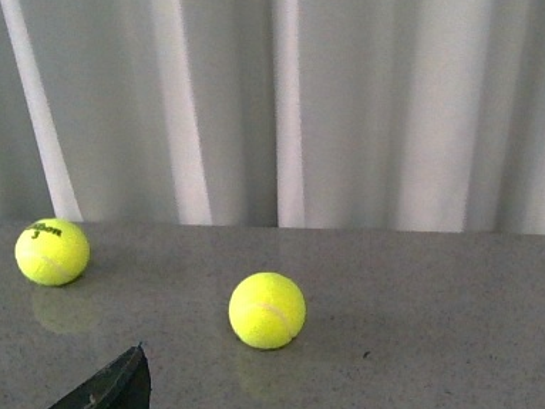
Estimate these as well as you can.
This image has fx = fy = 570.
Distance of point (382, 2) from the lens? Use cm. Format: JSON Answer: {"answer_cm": 61.2}
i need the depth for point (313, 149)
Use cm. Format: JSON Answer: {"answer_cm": 66.6}
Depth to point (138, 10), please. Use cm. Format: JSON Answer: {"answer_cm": 63.7}
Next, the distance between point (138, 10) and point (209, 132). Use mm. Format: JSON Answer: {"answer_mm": 148}
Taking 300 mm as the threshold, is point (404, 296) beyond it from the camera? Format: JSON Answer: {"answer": true}
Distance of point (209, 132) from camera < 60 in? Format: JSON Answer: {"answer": true}
